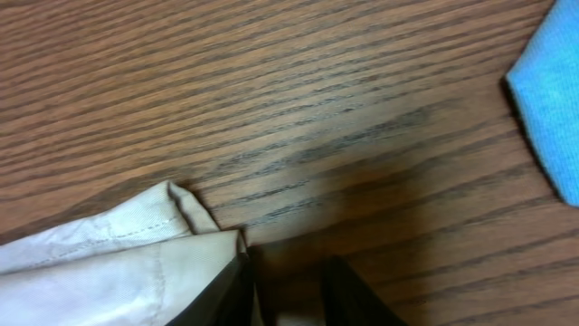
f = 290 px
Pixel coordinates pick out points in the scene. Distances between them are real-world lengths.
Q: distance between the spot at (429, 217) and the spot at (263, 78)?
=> about 73 millimetres
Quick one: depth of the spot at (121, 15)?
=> about 113 millimetres
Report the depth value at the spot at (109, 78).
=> about 114 millimetres
